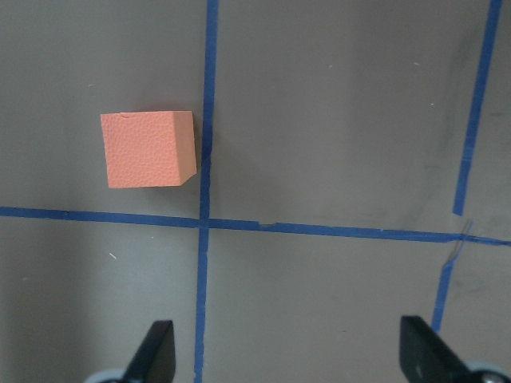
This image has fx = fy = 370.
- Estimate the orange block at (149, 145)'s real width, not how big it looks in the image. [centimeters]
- 7.8 centimeters
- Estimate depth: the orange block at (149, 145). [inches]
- 11.4 inches
